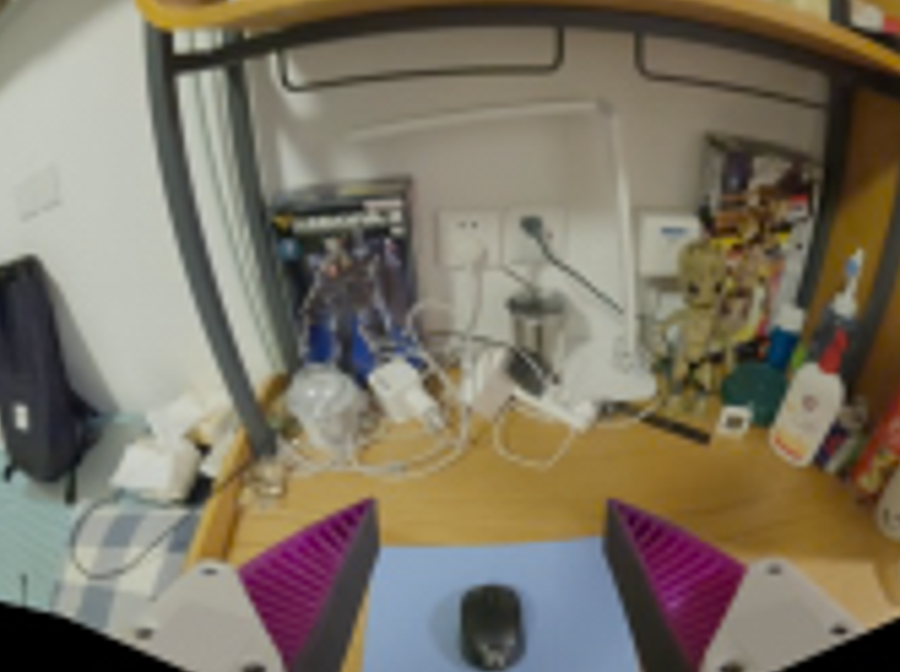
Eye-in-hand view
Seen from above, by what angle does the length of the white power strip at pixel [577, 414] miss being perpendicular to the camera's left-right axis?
46 deg
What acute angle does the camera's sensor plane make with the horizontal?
55 deg
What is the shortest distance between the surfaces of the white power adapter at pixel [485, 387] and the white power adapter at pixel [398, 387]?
1.4 inches
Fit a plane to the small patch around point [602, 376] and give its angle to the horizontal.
2 deg
